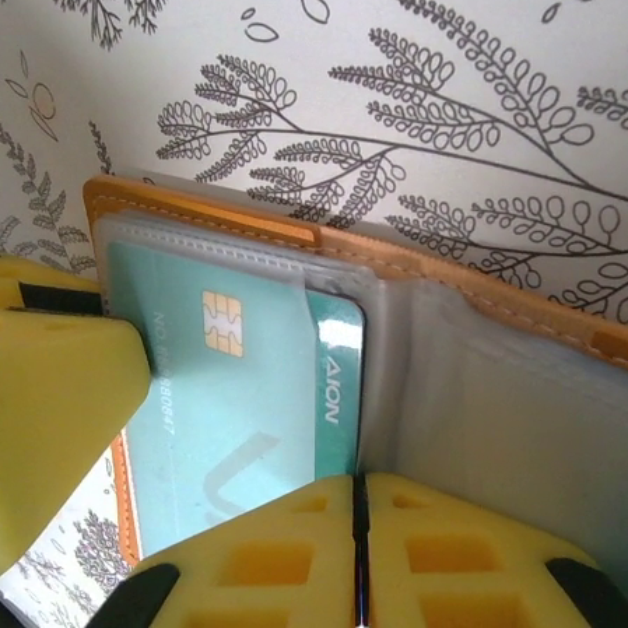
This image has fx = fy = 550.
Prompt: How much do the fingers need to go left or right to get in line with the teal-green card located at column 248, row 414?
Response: 20 millimetres to the left

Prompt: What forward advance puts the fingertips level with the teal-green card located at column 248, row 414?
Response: ~9 millimetres

